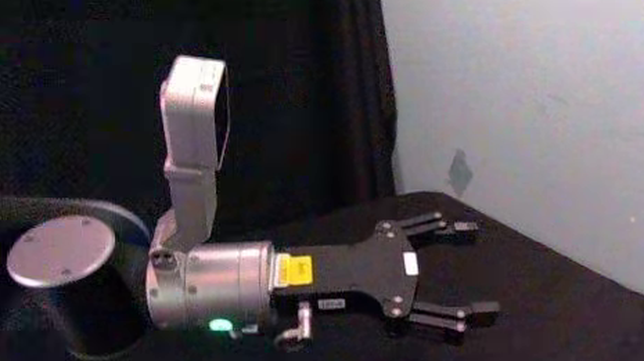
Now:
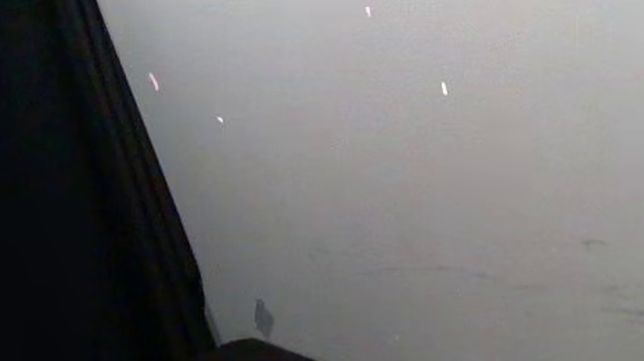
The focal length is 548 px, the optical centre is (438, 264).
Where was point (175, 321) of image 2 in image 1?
[364, 160]
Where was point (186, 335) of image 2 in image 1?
[372, 177]
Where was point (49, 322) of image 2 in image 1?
[252, 136]
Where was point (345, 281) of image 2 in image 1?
[581, 141]
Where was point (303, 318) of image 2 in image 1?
[510, 179]
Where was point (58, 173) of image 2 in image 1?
out of view
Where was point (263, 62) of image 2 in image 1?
out of view
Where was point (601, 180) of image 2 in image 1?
out of view
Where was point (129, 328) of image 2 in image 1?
[320, 158]
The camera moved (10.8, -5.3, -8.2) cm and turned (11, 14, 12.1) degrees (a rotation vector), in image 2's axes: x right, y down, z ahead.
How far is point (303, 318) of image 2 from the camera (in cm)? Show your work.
In image 1: (510, 179)
Lens distortion: small
Corrected for the turn = (510, 179) rotated by (-11, -14, -12.1) degrees = (368, 286)
Parallax in x = 368 − 303 = 65 px
Pixels from centre = 368 − 438 = -70 px
Depth = (focal length × move right − pixels from centre × move ahead) ÷ parallax = (548 × 10.8 − (-70) × (-8.2)) ÷ 65 = (5918.4 − 574) ÷ 65 = 5344.4 ÷ 65 = 82.2 cm
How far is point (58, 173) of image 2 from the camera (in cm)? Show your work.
In image 1: out of view, so can't triangulate
Depth ≈ 89.5 cm
